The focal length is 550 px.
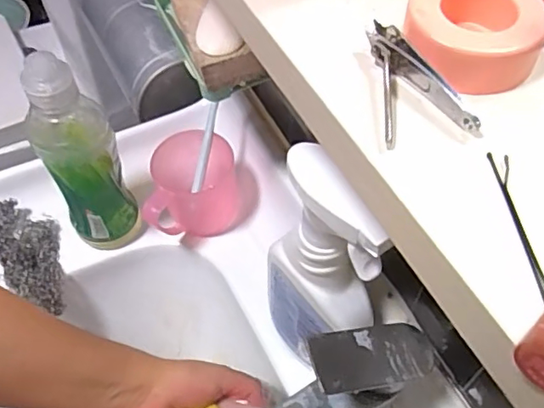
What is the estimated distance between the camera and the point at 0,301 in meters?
0.370

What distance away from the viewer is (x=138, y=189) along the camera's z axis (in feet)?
2.146

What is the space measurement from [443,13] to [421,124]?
0.142 ft

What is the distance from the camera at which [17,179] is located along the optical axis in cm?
63.6

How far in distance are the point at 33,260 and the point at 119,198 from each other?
4.76 inches

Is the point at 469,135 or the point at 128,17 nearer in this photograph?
the point at 469,135

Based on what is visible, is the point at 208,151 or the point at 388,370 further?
the point at 208,151

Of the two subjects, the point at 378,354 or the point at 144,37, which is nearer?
the point at 378,354

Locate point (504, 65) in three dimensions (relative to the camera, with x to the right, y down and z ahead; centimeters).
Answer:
(8.2, -4.9, 19.6)

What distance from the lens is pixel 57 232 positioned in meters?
0.636

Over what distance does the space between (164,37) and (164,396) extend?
18.63 inches

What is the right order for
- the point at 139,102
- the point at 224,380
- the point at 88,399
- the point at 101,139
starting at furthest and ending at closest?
1. the point at 139,102
2. the point at 101,139
3. the point at 224,380
4. the point at 88,399

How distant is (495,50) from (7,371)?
34.3 cm

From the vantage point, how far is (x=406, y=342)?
37.9 cm

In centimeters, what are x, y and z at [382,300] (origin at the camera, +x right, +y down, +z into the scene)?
(10.2, 8.9, 50.2)

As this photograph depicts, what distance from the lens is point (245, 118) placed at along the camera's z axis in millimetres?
643

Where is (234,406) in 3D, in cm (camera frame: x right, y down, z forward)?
(-3.1, 16.9, 45.2)

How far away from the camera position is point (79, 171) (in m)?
0.518

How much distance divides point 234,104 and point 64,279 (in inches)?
10.63

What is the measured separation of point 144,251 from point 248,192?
0.137 m

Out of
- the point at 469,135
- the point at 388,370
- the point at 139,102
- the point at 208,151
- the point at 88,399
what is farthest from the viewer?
the point at 139,102

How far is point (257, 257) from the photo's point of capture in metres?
0.618

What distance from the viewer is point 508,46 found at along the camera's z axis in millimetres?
193
